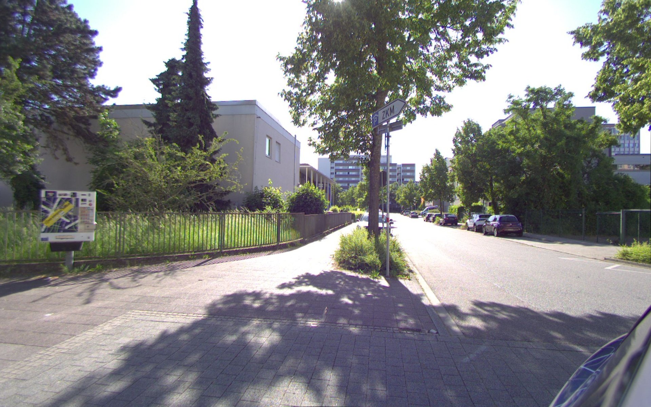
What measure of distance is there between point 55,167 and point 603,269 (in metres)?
31.2

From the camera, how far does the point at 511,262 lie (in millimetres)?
9764

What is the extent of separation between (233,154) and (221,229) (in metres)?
11.8

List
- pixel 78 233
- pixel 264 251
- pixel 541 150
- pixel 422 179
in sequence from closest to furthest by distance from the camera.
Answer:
pixel 78 233 → pixel 264 251 → pixel 541 150 → pixel 422 179

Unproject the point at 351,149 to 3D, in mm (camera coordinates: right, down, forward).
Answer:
(1125, -1828, 12679)

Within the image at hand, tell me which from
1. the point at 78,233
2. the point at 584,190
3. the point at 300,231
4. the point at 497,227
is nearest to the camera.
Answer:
the point at 78,233

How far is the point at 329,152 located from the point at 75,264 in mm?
8037

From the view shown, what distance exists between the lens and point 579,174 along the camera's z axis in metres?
27.2

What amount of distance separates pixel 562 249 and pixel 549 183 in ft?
47.6

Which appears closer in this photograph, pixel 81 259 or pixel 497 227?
pixel 81 259

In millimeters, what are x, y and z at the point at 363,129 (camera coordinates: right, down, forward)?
(1591, -2531, 12660)

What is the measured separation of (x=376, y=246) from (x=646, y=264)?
8.51 metres

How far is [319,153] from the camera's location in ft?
40.4

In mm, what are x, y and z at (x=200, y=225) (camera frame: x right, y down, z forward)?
(-4069, 843, 11370)

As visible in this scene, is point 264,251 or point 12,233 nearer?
point 12,233

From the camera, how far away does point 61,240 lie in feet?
22.8

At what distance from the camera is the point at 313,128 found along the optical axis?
11.4 m

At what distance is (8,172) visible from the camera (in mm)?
10934

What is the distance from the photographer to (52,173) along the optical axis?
24430mm

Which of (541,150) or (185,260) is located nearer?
(185,260)

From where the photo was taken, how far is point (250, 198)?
19791 mm

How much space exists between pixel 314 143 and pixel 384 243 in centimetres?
437

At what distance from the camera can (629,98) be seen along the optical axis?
387 inches
